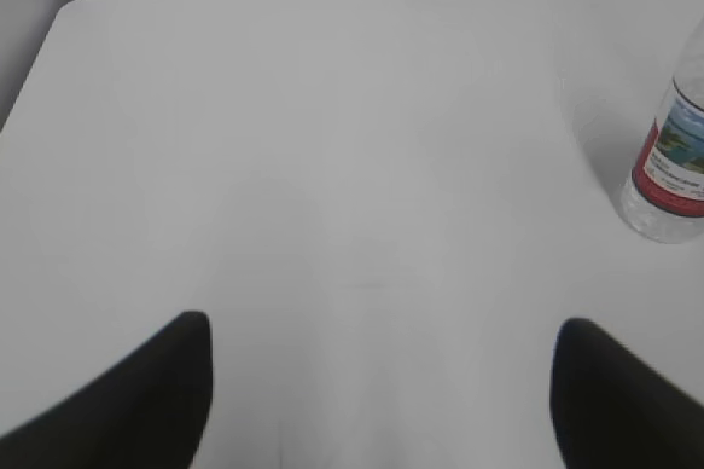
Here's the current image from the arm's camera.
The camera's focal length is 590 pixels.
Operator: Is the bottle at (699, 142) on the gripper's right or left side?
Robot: right
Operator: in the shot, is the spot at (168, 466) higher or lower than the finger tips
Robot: lower
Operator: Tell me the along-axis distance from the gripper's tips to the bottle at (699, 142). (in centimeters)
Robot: around 24.9 cm
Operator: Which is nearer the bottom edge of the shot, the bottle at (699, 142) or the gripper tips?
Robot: the gripper tips
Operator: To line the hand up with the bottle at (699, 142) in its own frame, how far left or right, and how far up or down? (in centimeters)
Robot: right: 19.1 cm and down: 2.9 cm
